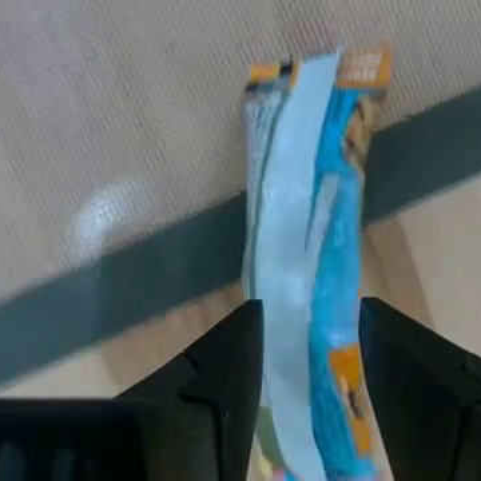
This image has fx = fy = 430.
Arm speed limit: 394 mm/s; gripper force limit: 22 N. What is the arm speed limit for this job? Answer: 394 mm/s
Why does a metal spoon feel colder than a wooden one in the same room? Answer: Metal conducts heat away from your hand faster than wood does.
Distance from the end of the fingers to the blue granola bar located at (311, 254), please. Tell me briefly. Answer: 0.8 in in a straight line.
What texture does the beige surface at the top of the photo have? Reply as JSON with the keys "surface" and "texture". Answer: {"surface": "beige", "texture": "fine ribbed or woven"}
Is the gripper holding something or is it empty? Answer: The gripper has a long wrapped package between its jaws.
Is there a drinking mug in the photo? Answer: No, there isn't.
